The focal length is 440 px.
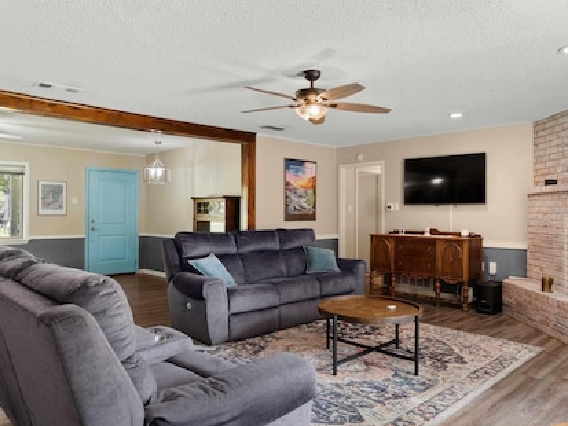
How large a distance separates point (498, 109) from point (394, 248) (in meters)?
2.24

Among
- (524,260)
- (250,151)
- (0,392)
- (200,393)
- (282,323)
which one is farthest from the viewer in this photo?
(250,151)

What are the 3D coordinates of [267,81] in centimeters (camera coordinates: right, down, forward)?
(-14, -114, 390)

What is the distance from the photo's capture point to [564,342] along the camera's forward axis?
13.0ft

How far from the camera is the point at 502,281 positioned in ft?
17.5

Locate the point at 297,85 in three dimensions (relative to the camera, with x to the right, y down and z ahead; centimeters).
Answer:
(13, -113, 397)

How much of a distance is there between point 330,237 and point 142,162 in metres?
3.98

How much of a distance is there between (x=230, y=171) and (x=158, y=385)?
5373 millimetres

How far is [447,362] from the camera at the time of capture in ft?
11.2

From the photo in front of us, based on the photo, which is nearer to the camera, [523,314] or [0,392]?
[0,392]

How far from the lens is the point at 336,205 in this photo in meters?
7.63

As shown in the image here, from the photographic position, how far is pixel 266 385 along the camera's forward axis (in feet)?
5.12

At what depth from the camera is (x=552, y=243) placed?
4.77 m

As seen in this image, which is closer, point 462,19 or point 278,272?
point 462,19

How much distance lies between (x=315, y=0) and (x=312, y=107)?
1153 millimetres

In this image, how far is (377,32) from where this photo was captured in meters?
2.81

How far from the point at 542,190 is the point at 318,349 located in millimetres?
3167

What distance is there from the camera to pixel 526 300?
4.71m

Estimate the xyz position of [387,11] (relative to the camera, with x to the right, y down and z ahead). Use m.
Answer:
(0.59, -1.15, 2.52)

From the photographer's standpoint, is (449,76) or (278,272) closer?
(449,76)

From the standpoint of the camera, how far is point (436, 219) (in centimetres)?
624

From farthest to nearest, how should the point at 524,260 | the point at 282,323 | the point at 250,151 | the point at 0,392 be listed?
1. the point at 250,151
2. the point at 524,260
3. the point at 282,323
4. the point at 0,392

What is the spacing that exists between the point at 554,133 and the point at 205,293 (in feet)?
13.7
